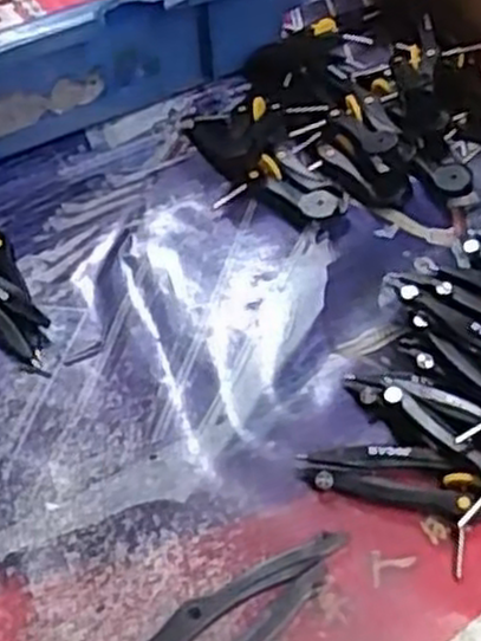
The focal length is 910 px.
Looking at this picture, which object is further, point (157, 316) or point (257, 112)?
point (257, 112)

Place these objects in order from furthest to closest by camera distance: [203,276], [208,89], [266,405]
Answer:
[208,89] > [203,276] > [266,405]

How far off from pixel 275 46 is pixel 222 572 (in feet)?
0.99

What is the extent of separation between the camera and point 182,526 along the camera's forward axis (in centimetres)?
36.4

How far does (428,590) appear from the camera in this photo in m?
0.35

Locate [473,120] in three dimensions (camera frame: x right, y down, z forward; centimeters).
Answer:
(12.5, -10.8, 48.1)

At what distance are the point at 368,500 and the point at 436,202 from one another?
6.67 inches

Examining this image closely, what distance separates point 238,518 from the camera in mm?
365

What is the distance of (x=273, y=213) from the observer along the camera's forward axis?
1.528 ft

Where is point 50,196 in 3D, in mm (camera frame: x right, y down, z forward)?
(-96, -63, 479)

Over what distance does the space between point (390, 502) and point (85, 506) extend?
122mm

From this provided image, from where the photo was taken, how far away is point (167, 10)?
0.46 m

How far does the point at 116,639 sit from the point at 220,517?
0.06 m

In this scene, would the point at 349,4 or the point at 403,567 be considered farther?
the point at 349,4

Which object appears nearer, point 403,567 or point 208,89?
point 403,567

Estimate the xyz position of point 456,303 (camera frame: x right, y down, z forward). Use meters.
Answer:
(0.094, -0.007, 0.388)

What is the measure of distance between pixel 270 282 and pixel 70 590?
0.16 meters

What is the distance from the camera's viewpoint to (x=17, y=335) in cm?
42.0

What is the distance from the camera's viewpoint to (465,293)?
39.0cm

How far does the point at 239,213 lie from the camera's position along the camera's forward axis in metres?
0.47

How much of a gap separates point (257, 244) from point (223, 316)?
0.05 m

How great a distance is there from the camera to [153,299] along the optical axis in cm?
43.6

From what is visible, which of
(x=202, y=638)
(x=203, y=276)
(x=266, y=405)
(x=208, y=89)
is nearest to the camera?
(x=202, y=638)
